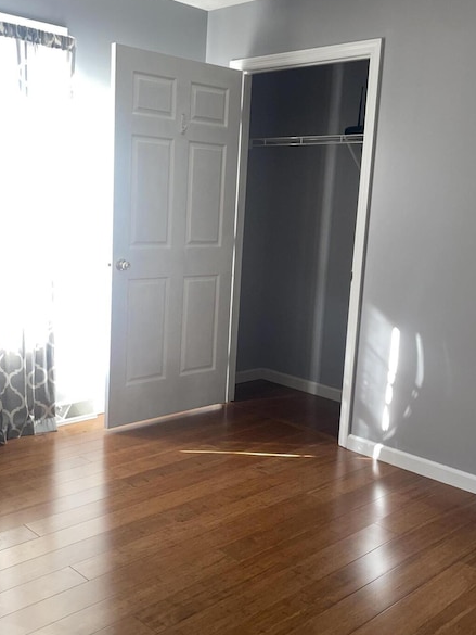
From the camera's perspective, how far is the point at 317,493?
3.42m

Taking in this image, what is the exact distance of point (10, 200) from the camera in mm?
3647

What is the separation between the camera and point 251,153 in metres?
5.13

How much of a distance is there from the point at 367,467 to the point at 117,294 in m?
1.63

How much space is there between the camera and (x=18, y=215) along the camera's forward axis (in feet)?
12.1

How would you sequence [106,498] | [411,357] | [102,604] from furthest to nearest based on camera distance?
[411,357] > [106,498] > [102,604]

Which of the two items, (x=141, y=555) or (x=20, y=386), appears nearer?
(x=141, y=555)

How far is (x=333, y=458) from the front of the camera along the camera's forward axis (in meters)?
3.89

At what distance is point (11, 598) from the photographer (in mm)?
2392

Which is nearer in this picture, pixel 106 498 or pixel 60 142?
pixel 106 498

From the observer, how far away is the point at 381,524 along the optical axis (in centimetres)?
314

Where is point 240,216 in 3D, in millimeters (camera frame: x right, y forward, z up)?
(12, 4596, 646)

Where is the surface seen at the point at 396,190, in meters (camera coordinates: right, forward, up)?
(0.82, 3.75, 0.66)

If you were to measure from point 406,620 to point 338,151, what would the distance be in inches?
128

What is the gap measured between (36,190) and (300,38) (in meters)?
1.74

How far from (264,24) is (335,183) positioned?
1159mm

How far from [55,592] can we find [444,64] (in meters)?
2.92

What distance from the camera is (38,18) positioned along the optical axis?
371 centimetres

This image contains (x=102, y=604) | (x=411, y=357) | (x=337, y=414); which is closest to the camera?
(x=102, y=604)

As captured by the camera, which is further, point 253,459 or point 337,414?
point 337,414

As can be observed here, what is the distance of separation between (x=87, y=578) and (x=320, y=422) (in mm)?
2229

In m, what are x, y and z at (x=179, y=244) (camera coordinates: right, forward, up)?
(-0.35, 4.22, 0.43)

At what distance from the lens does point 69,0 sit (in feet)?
12.6
